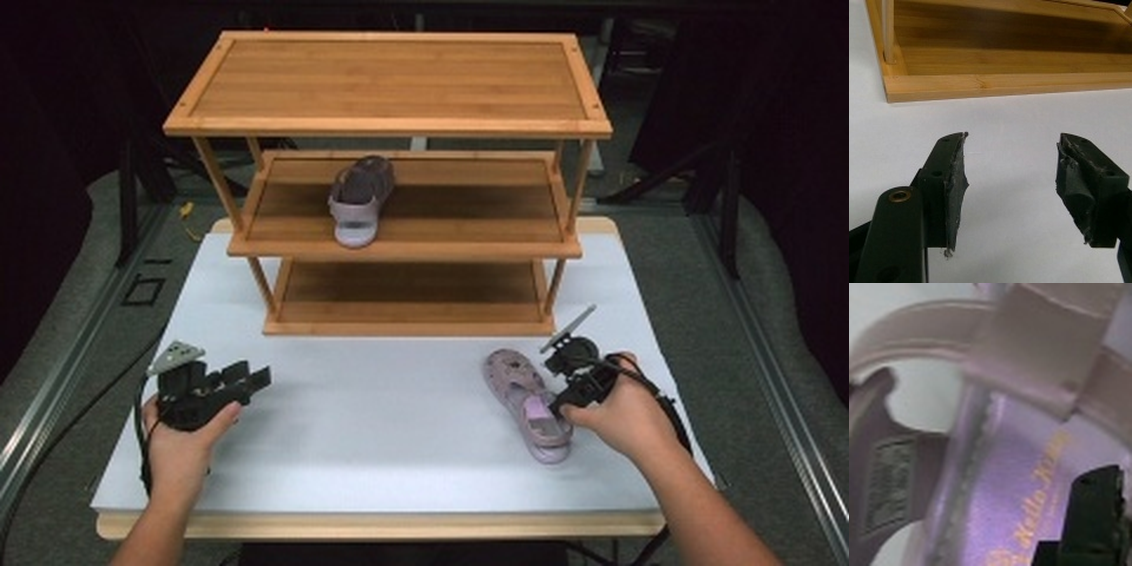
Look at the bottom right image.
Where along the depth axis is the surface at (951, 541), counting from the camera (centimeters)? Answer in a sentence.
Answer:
From the lens, the surface at (951, 541) is about 12.5 cm away.
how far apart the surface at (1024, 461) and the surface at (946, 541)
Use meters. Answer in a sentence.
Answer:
A straight line from the surface at (1024, 461) to the surface at (946, 541) would be 0.026 m long.
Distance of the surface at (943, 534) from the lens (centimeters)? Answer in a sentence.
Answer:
Along the camera's viewing axis, the surface at (943, 534) is 12.4 cm out.
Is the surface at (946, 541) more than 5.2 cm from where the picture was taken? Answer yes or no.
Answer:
Yes
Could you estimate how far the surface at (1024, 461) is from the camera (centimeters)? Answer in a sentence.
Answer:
Relative to the camera, the surface at (1024, 461) sits at a depth of 11.8 cm.
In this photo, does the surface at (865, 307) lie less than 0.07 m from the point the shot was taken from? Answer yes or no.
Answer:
No
